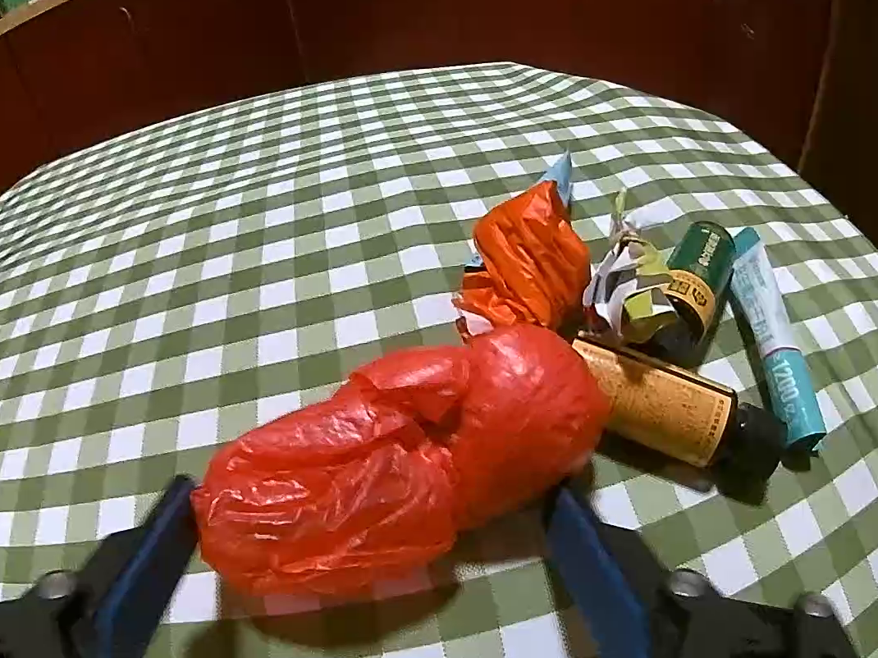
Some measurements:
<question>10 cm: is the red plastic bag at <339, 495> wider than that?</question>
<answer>No</answer>
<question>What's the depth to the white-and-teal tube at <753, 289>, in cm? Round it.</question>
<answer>14 cm</answer>
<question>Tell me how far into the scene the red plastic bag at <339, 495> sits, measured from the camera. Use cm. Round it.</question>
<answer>10 cm</answer>
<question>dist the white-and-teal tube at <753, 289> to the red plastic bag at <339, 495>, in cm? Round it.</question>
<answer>16 cm</answer>
